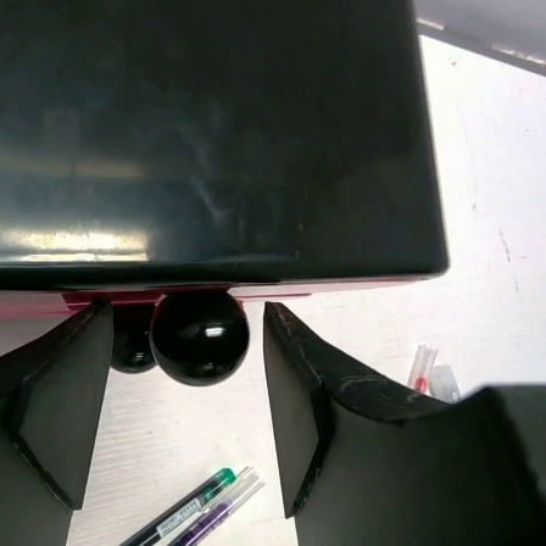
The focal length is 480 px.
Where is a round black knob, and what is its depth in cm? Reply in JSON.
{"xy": [201, 338], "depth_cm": 13.4}
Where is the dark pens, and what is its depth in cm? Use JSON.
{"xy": [187, 512], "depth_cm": 28.7}
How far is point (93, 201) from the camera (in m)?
0.104
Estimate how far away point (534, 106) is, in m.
0.580
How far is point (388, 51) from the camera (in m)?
0.157
